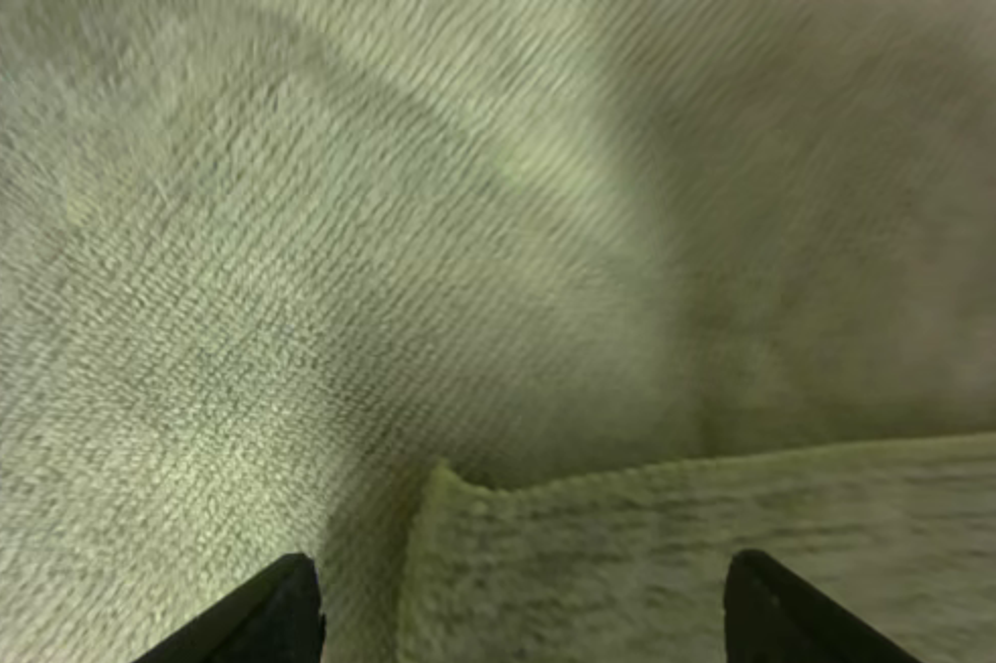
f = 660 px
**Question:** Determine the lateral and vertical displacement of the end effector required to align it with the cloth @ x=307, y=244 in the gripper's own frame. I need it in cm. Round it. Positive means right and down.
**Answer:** -3, -5

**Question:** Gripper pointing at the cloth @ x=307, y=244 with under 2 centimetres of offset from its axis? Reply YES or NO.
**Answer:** NO.

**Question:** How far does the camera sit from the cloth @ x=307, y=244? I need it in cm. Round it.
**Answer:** 10

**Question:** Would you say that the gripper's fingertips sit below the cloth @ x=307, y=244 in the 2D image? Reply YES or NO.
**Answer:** YES.

